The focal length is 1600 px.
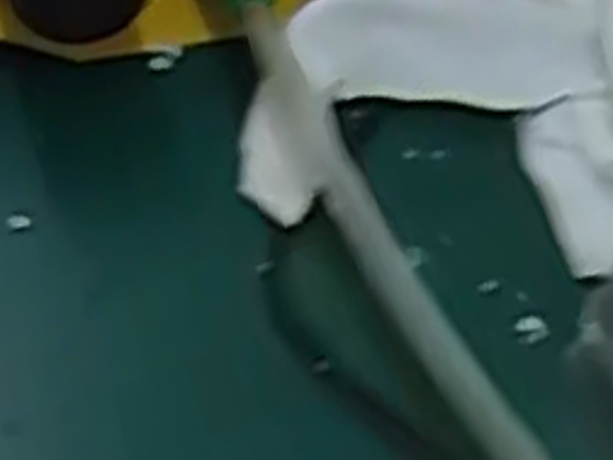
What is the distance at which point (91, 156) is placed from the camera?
1.034 feet

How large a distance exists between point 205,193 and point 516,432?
77 millimetres

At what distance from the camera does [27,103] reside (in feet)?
1.059

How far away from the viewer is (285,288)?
0.296 m

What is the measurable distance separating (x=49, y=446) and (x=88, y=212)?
0.177ft

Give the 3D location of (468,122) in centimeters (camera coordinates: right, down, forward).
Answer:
(3.3, -2.2, 32.8)

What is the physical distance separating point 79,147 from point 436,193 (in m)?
0.072

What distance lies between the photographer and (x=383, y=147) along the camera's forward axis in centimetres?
32.7

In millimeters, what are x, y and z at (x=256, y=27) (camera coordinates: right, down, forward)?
(-10, -40, 315)

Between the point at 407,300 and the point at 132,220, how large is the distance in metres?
0.056

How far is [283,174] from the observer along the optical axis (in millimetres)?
306

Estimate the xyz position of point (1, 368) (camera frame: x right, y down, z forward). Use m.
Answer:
(-0.053, 0.024, 0.278)

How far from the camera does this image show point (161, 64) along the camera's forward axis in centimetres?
33.6

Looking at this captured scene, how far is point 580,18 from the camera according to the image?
0.348 m

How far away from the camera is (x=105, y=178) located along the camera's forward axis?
0.312 meters

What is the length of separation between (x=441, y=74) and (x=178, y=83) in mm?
55

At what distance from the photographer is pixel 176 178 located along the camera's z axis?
1.028 feet

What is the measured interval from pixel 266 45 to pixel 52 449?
93mm
